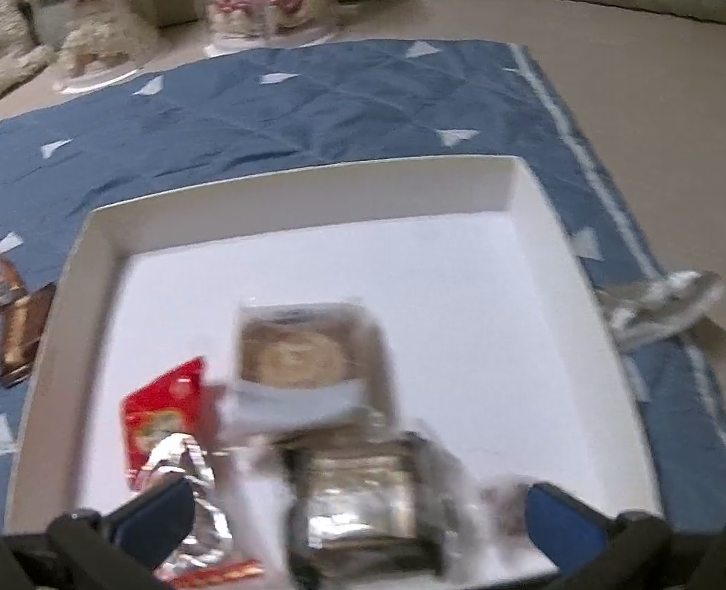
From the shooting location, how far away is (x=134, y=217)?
361mm

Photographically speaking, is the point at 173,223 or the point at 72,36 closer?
the point at 173,223

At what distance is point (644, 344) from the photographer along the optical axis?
0.291 meters

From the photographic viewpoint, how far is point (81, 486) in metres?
0.260

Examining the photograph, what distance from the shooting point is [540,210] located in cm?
32.5

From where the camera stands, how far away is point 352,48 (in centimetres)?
57.5

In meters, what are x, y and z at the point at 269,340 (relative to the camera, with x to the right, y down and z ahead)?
(-0.052, 0.025, 0.278)

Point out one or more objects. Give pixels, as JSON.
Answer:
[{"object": "small clear-wrapped sweet", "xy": [508, 499]}]

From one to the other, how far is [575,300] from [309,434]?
0.555 ft

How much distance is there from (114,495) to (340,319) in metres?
0.168

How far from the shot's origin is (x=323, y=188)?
1.193 ft

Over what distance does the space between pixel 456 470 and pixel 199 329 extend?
7.38 inches

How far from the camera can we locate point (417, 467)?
0.742 ft

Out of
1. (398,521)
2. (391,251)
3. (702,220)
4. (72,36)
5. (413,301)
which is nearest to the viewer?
(398,521)

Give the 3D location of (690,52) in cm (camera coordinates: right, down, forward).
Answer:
(54.6, -43.5, 67.1)

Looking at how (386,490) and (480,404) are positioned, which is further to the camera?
(480,404)

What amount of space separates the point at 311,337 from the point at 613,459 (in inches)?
6.93

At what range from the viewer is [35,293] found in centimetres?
36.5
